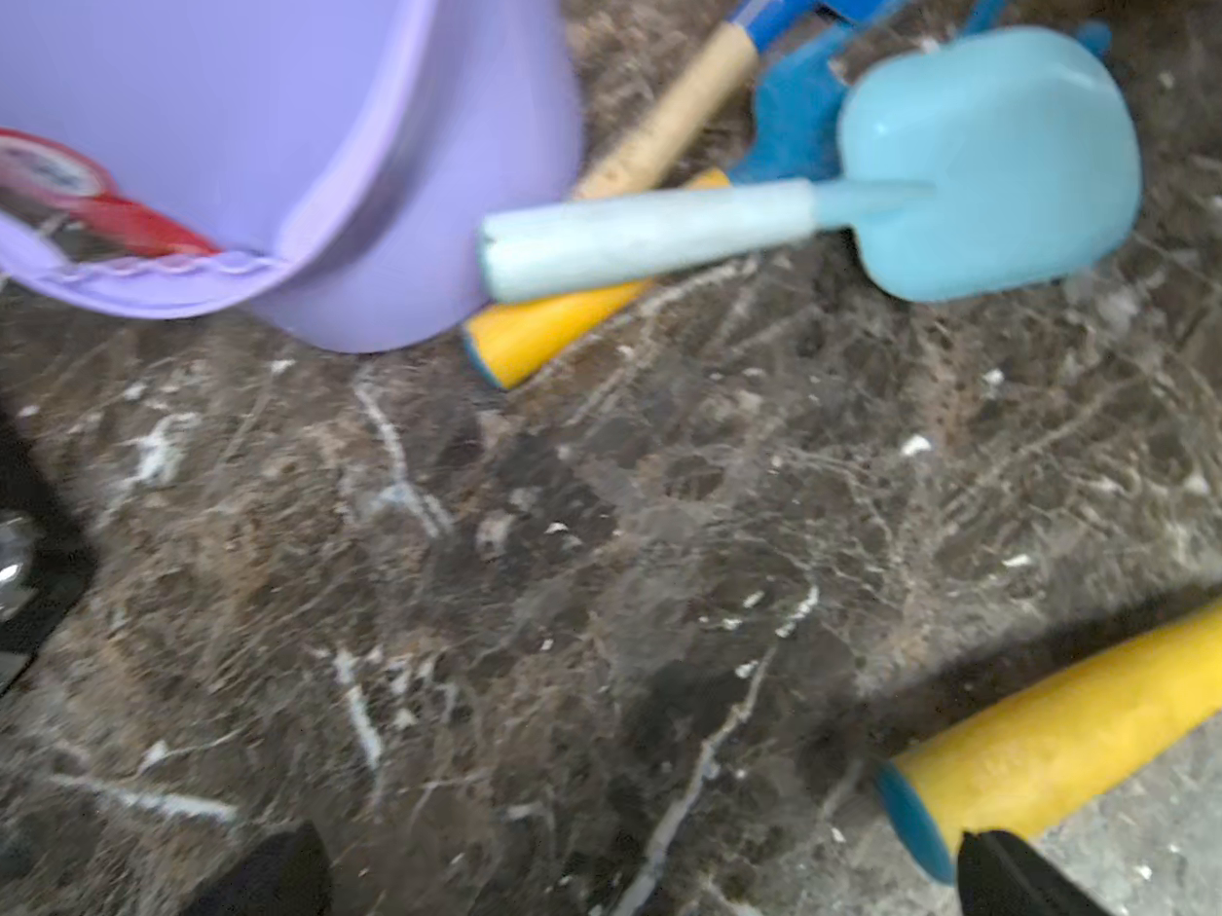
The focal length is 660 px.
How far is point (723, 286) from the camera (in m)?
0.228
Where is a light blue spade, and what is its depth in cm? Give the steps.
Location: (988, 192)
Edge pixels: (485, 273), (1133, 129)
Size in pixels = √((1133 - 485)² + (273 - 129)²) = 664 px
Real size ≈ 20.0 cm
Distance = focal length × real size / size in pixels = 660 × 20.0 / 664 = 19.9 cm
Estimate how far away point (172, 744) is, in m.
0.232
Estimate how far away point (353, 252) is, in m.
0.192
